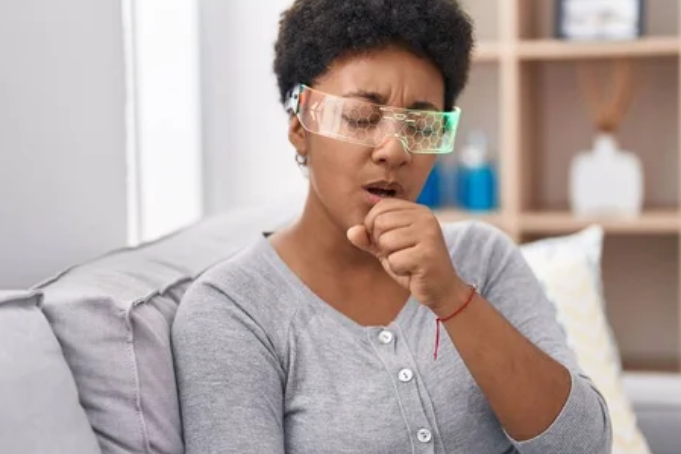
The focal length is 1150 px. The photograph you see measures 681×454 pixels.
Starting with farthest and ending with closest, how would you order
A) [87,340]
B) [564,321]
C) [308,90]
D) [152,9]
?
[152,9] > [564,321] > [308,90] > [87,340]

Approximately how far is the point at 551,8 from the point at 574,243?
1.44 meters

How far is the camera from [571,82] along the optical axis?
353 cm

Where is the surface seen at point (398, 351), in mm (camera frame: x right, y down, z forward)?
(77, 167, 1546)

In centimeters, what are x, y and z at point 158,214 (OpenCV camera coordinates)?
(-41, -3, 263)

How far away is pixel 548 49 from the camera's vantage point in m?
3.18

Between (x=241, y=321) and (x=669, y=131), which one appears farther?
(x=669, y=131)

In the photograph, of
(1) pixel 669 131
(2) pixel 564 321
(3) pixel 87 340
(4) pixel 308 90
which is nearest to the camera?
(3) pixel 87 340

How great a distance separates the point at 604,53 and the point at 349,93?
5.96 ft

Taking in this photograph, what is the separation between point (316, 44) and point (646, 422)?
1.17 metres

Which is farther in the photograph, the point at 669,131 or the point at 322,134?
the point at 669,131

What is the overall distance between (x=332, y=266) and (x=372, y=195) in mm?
151

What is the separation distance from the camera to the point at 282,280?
158 cm

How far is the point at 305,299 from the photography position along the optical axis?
1.57m

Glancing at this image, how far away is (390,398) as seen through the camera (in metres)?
1.50

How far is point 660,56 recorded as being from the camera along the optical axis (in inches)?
136

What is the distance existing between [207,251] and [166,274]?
0.61 feet

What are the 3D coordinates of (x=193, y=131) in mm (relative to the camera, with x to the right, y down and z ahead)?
(-375, -244, 2947)

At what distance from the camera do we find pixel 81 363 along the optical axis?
130 centimetres

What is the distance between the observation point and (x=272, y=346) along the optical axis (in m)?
1.50

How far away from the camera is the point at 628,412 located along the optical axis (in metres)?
2.06

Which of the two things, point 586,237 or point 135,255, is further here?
point 586,237

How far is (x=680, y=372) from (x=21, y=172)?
89.7 inches
